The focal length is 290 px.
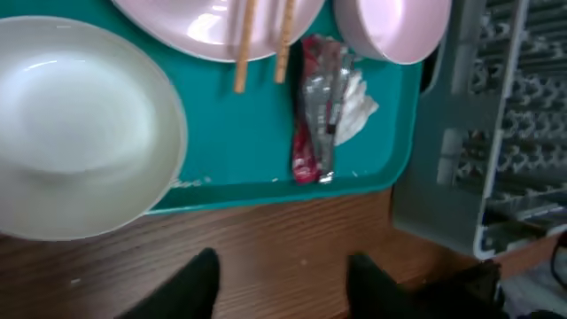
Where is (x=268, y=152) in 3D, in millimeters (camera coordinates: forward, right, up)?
(267, -14, 7)

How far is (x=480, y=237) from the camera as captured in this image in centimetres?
28.5

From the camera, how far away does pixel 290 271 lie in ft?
1.011

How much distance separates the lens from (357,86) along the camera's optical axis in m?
0.259

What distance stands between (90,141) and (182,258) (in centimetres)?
12.0

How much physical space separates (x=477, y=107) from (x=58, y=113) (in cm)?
34.7

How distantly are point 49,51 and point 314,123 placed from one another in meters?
0.179

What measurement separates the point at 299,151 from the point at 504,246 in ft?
0.833

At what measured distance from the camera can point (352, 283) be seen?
8.9 centimetres

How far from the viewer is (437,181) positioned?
31.3 cm

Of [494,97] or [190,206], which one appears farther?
[494,97]

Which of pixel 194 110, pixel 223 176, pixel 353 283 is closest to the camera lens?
pixel 353 283

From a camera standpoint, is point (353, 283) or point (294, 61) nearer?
point (353, 283)

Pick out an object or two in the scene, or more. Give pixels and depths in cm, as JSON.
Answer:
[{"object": "teal tray", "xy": [240, 151], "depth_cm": 25.4}, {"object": "white bowl", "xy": [81, 125], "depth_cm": 19.1}, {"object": "wrapper", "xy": [314, 116], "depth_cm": 23.6}]

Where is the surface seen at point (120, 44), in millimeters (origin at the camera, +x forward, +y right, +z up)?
(158, -91, 64)

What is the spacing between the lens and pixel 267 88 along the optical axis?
25.4 centimetres

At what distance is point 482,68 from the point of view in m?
0.274

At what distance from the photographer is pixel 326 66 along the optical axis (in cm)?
22.3
